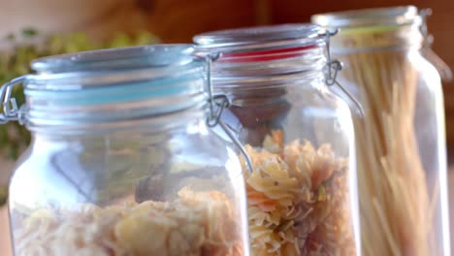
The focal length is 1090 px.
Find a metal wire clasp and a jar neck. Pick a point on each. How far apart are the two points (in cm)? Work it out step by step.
Metal wire clasp: at (218, 110), depth ≈ 67.6 cm
Jar neck: at (119, 120), depth ≈ 62.6 cm
Difference across the image ≈ 5.7 cm
Depth difference = 67.6 − 62.6 = 5.0 cm
Straight-line distance = √(difference across the image² + depth difference²) = √(5.7² + 5.0²) = 7.6 cm
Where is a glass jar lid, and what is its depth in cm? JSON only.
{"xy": [264, 50], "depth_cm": 71.1}
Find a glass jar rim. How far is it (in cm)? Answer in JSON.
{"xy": [116, 59], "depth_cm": 62.1}
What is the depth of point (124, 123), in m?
0.63
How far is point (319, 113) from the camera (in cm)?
76.7
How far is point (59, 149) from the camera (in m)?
0.65
